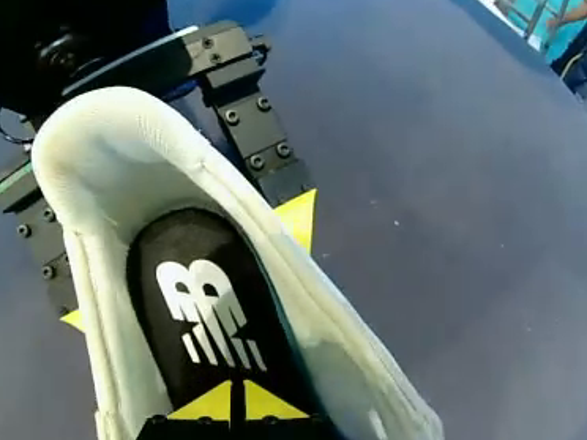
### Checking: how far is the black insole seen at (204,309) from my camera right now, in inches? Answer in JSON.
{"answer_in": 4.6}

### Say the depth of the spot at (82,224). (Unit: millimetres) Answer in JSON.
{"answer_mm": 87}

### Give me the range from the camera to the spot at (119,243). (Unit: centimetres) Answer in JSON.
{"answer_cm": 10.8}

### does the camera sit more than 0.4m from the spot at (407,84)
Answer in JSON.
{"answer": false}

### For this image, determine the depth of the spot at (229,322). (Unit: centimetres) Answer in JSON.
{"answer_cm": 11.9}

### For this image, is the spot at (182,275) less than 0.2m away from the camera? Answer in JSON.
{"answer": true}

